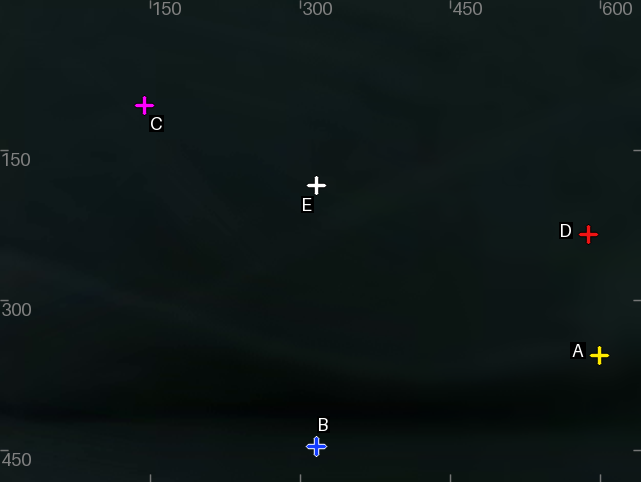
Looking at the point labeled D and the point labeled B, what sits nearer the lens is the point labeled B.
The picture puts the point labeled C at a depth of 39.1 cm.
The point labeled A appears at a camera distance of 30.3 cm.
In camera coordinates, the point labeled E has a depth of 36.2 cm.
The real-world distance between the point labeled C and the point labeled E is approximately 6.6 cm.
